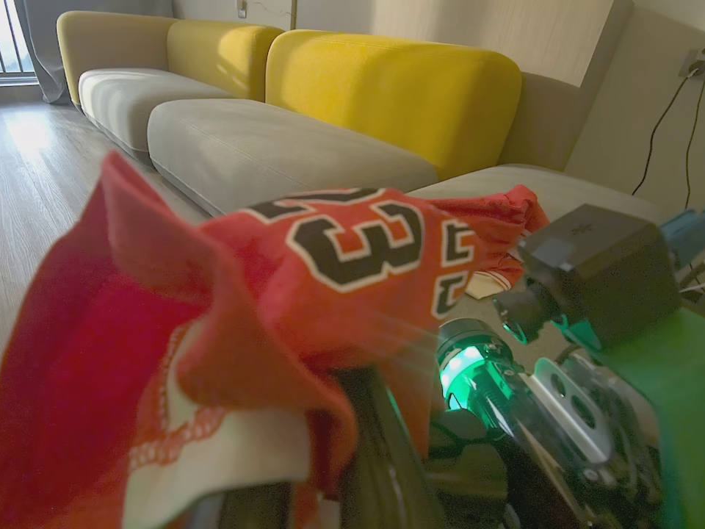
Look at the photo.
- How far is the grey sofa at (268, 148) away from the surface at (626, 124), in m?
- 1.21 meters
- Let me check the distance from the surface at (74, 189) to the surface at (150, 82). [m]
- 0.66 meters
- What's the range from the camera to the grey sofa at (268, 148), in m?
- 1.01 meters
